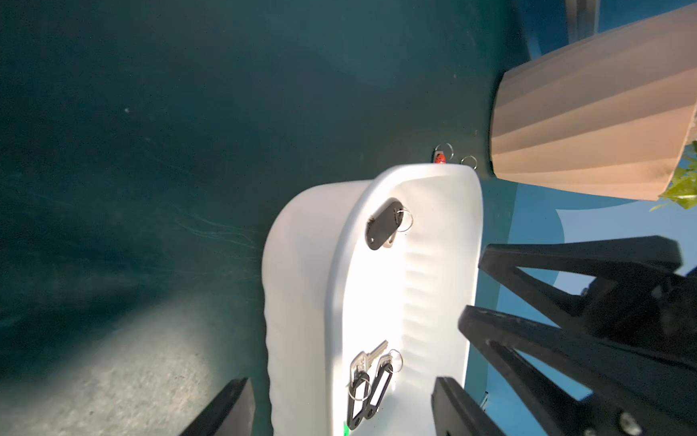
Q: Tell me how far it is between the spot at column 596, row 57 and the spot at column 240, row 432. Give it in centimetres.
A: 42.9
Q: How far is the spot at column 596, row 57 from where the picture was taken in centimetres?
A: 29.5
Q: What's the as-the-crow-flies distance from the spot at column 279, row 128 to the spot at column 228, row 333 in centimetres?
A: 9.6
Q: Depth comparison between the spot at column 240, row 432 and the spot at column 279, row 128: which is farther?
A: spot at column 279, row 128
Q: Seen from the camera, which is farther off, the spot at column 587, row 14 or the spot at column 228, row 327?
A: spot at column 587, row 14
